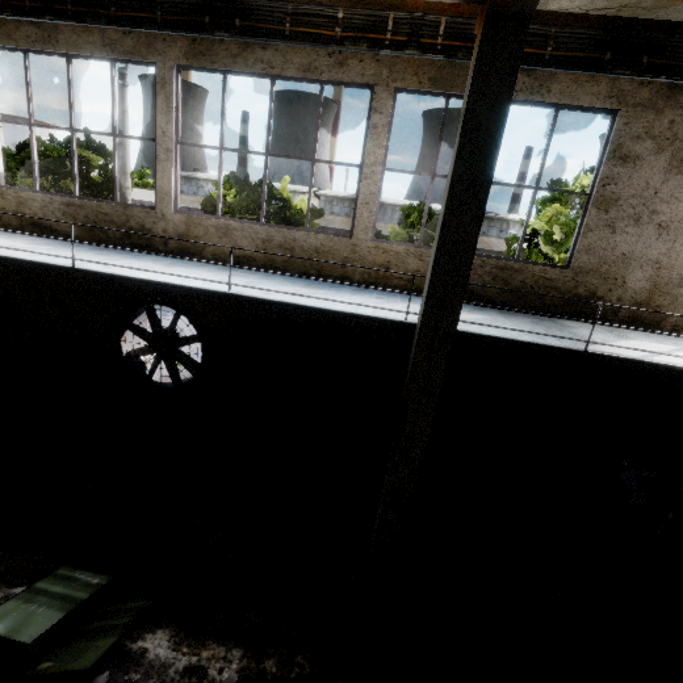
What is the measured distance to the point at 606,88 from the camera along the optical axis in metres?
7.26

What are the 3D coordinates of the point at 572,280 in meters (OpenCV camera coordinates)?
(4.28, -1.13, 8.08)

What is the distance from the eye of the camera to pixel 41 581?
5013 millimetres

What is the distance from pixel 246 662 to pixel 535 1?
799 centimetres

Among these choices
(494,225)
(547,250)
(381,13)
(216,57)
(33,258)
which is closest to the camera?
(33,258)

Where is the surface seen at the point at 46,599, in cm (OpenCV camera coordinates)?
(-348, 304, 470)

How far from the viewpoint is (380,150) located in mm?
7877

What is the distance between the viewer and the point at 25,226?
9.07 m

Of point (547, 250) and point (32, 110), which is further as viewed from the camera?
point (547, 250)

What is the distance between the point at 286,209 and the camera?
1004 inches

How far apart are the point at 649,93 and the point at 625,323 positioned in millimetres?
3826

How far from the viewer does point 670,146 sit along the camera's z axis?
7.36m

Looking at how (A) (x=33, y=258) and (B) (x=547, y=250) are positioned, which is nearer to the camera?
(A) (x=33, y=258)

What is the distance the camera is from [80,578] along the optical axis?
17.1ft

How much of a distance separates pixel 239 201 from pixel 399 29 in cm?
1675

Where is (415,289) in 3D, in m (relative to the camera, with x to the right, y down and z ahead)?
(1.45, -1.02, 8.45)

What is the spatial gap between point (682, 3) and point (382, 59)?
4310mm

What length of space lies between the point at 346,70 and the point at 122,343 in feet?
23.8

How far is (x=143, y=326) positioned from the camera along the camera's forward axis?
10242mm

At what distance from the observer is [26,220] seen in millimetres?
9029

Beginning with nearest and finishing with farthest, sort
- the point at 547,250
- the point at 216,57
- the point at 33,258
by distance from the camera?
the point at 33,258 → the point at 216,57 → the point at 547,250

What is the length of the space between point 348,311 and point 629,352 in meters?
4.09

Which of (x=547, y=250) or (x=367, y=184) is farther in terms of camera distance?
(x=547, y=250)
